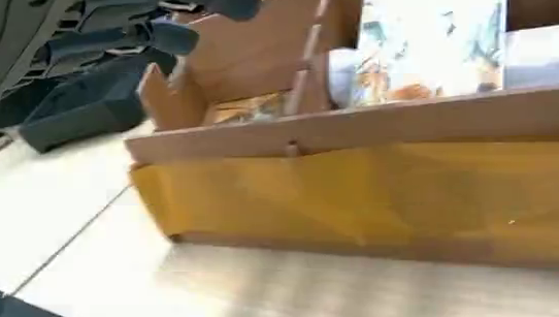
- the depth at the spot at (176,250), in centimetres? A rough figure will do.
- About 25 cm
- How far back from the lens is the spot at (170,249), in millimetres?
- About 253 mm
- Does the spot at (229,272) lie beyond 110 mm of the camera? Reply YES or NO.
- YES
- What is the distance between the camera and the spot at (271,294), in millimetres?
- About 196 mm
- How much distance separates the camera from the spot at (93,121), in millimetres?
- About 473 mm
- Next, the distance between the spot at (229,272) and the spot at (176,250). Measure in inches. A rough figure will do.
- About 2 in
